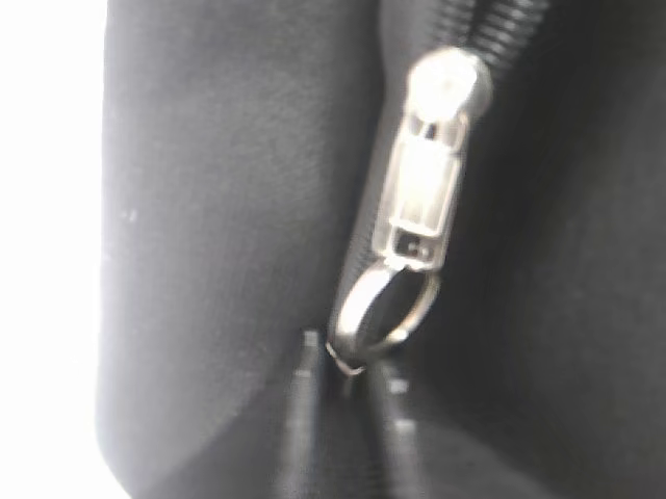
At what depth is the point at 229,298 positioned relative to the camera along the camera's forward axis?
4.62 inches

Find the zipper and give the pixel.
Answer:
[421, 192]

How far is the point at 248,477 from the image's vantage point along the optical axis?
6.7 cm

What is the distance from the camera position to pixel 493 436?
7.6cm

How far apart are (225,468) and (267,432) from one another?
0.01 meters

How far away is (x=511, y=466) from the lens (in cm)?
7.0

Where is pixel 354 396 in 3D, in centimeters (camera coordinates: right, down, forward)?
(0.4, 3.4, 10.6)

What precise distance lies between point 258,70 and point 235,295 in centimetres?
5.0

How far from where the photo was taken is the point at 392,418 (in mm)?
87

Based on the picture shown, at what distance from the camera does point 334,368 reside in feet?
0.35

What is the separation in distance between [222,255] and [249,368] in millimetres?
28

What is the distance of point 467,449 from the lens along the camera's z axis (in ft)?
0.24

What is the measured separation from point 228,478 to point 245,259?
2.15 inches

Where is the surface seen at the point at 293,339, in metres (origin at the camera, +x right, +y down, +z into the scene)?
(-0.009, 0.024, 0.113)

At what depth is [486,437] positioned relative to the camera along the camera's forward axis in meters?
0.08
